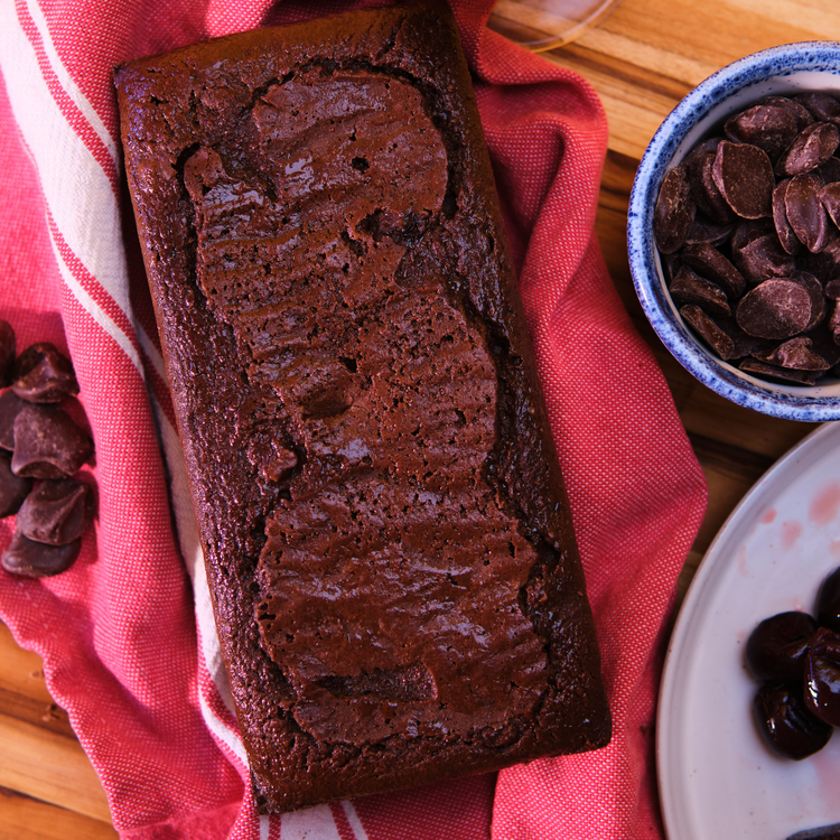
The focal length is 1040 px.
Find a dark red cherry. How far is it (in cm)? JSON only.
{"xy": [780, 646], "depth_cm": 29.9}
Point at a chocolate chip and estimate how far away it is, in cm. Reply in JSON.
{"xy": [673, 211], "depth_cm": 27.6}
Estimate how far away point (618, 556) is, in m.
0.31
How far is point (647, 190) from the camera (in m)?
0.28
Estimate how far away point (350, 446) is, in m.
0.27
